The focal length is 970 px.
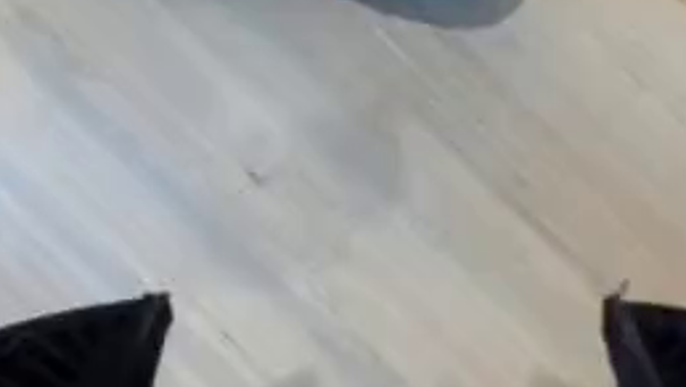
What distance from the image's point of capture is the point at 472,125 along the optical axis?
472 mm

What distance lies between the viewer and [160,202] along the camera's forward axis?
1.531ft

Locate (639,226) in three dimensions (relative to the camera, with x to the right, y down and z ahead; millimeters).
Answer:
(144, 16, 465)

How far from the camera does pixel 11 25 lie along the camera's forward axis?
0.48 m

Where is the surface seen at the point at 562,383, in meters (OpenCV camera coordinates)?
(0.104, 0.090, 0.453)

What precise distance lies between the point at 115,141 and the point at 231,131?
0.183ft

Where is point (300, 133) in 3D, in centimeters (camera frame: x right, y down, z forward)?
(-2.0, -2.9, 47.2)

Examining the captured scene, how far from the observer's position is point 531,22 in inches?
18.91

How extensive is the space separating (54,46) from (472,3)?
0.673 feet

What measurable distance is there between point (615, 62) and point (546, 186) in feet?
0.24

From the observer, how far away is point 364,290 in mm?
460

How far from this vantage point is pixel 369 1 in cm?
48.2

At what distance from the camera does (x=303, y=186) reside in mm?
468

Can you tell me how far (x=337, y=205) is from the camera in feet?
1.53

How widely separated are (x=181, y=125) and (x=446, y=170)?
130 millimetres

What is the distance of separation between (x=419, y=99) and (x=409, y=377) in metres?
0.14

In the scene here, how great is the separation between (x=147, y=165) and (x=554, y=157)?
197mm

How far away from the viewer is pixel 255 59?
478mm
